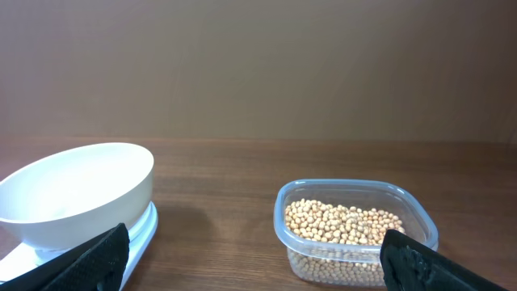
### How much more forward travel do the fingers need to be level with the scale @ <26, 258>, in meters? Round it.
Looking down the gripper's axis, the fingertips are behind the scale @ <26, 258> by 0.14 m.

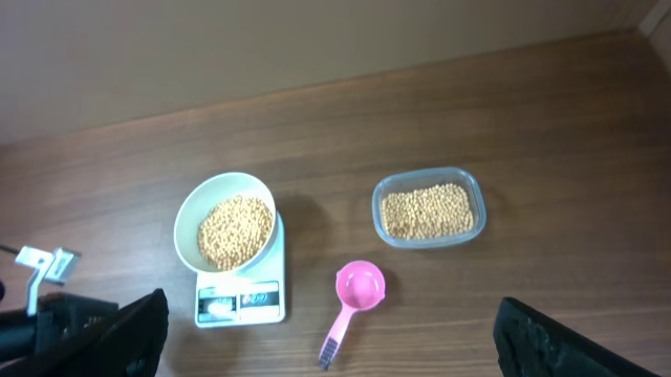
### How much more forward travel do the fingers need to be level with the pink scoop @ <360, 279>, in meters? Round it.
Looking down the gripper's axis, the fingertips are behind the pink scoop @ <360, 279> by 0.35 m.

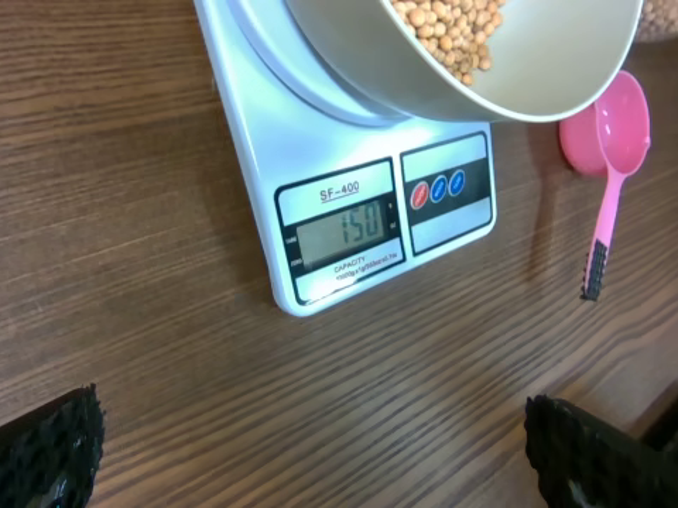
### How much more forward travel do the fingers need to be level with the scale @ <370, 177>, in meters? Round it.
Looking down the gripper's axis, the fingertips are behind the scale @ <370, 177> by 0.14 m.

